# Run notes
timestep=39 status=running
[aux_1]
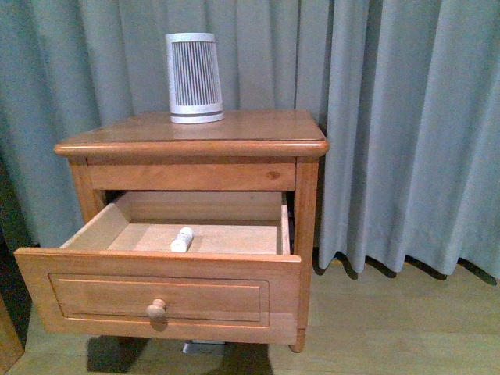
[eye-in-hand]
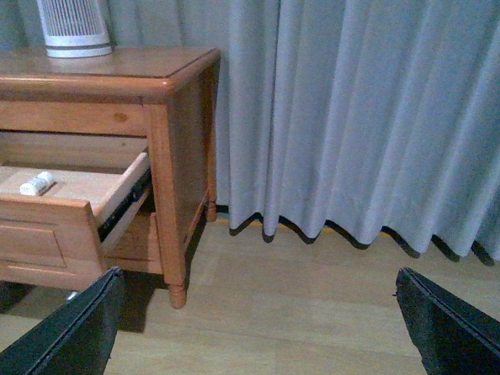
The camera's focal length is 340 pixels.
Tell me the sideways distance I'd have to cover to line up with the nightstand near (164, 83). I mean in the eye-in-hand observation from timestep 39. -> left: 10.3 cm
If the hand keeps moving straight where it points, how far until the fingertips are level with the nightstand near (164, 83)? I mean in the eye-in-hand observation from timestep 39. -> 41.8 cm
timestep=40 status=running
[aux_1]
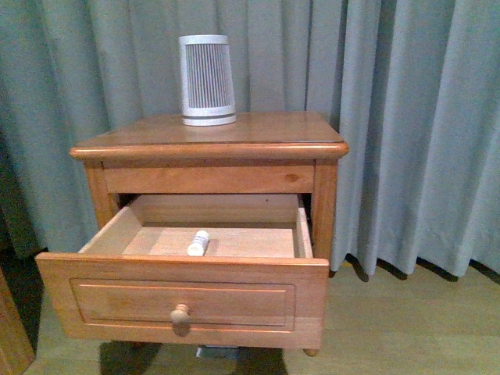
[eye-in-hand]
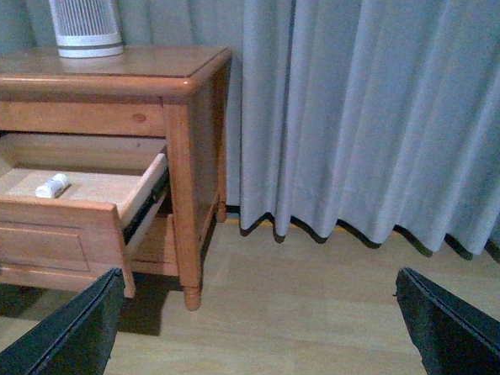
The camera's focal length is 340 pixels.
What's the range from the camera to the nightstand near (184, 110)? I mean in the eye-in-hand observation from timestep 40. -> 49.9 cm
